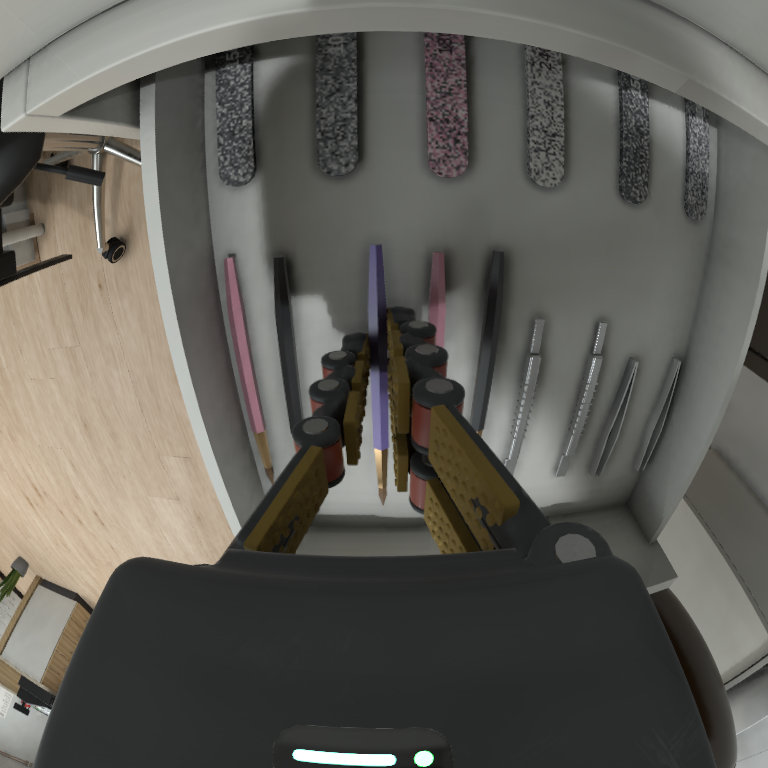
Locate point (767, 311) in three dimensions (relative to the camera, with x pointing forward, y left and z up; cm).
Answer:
(19.9, -34.6, 6.5)

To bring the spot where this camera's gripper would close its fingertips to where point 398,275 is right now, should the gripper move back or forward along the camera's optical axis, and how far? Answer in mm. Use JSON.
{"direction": "forward", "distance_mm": 20}

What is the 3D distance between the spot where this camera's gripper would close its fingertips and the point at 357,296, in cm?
4.8

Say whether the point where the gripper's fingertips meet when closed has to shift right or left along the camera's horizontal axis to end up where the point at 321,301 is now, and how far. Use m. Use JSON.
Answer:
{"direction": "left", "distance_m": 0.032}

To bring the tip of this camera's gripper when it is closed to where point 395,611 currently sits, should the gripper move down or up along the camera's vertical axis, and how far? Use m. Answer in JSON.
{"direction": "down", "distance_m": 0.038}

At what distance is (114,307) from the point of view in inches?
33.95

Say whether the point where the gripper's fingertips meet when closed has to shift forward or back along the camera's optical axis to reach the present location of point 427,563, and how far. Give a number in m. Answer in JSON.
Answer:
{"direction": "back", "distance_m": 0.114}

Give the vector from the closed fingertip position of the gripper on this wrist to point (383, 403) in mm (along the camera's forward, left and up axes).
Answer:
(22, -2, -19)

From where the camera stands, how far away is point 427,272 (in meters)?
0.188

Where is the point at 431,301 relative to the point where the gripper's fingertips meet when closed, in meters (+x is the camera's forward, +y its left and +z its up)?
(0.020, -0.027, 0.034)

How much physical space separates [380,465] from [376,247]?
121 millimetres

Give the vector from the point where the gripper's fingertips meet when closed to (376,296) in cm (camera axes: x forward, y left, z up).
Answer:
(-0.6, 0.1, 3.1)

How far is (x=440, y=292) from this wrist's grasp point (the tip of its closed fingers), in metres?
0.052

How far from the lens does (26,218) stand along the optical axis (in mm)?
679

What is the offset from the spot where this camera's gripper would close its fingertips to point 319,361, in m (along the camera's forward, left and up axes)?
(0.044, 0.035, 0.004)

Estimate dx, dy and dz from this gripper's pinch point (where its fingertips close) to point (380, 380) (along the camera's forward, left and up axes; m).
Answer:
(0.015, -0.001, -0.007)

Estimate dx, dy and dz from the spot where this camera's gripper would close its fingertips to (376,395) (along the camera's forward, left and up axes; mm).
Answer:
(19, 1, -15)

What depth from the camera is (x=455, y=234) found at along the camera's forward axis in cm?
17.8
